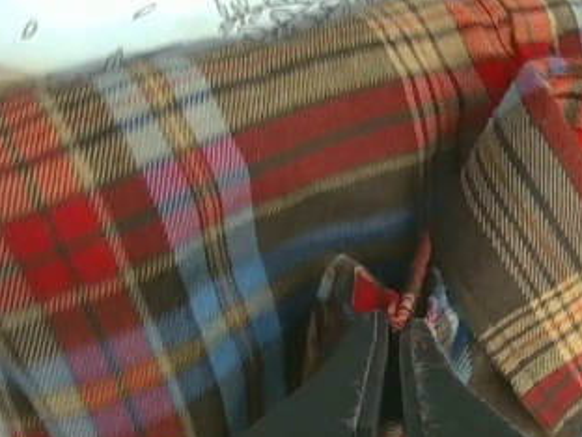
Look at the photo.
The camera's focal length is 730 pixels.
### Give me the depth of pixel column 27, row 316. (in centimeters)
Around 15.9cm.

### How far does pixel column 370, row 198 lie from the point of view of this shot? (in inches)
The camera is 7.1in from pixel column 370, row 198.

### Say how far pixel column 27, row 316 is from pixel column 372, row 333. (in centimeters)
Close to 7.5cm.

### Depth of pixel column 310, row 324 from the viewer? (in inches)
7.1in, roughly.

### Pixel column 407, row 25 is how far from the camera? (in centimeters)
17.8cm from the camera.

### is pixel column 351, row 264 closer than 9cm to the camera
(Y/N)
N

